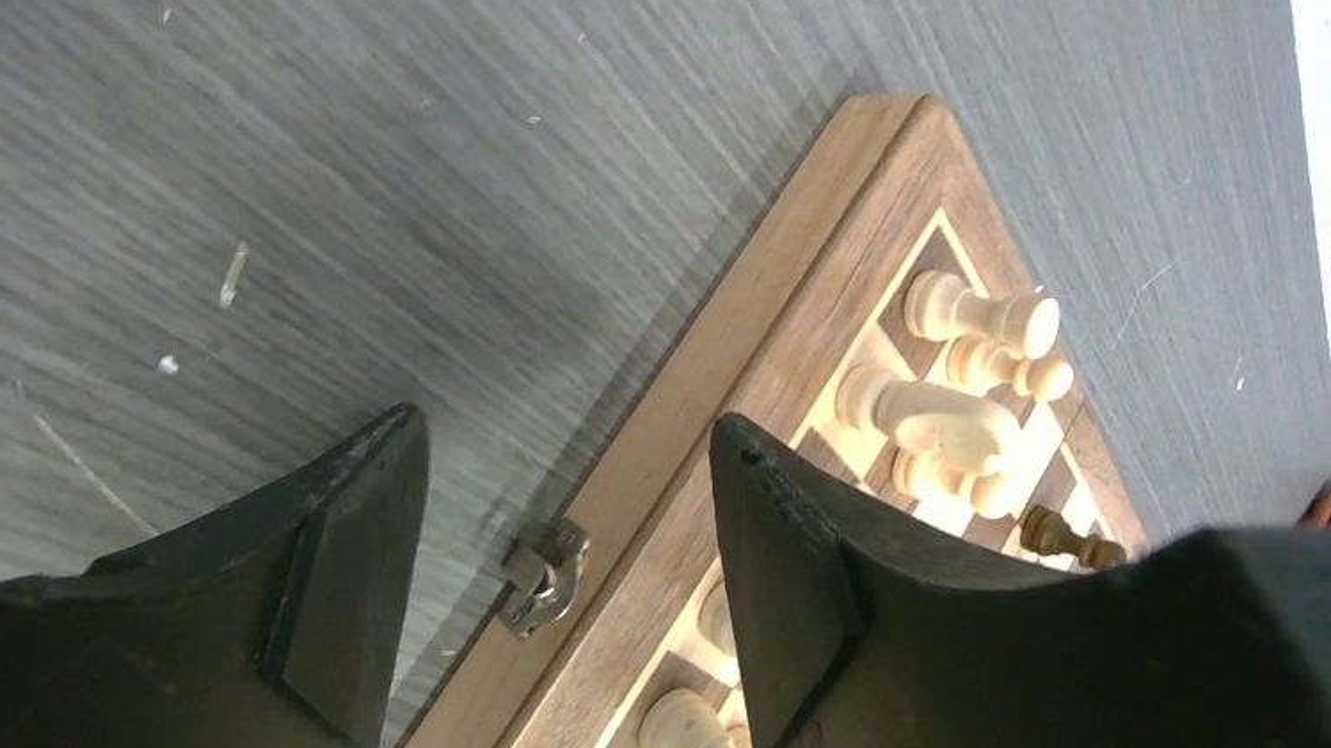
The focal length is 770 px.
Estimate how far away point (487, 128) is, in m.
0.146
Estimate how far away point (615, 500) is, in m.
0.169
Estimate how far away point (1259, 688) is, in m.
0.034
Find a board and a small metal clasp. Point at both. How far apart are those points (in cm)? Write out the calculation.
Board: at (884, 214), depth ≈ 17.9 cm
Small metal clasp: at (542, 565), depth ≈ 16.6 cm
Difference in the image plane ≈ 11.1 cm
Depth difference = 17.9 - 16.6 = 1.3 cm
Straight-line distance = √(difference in the image plane² + depth difference²) = √(11.1² + 1.3²) = 11.2 cm
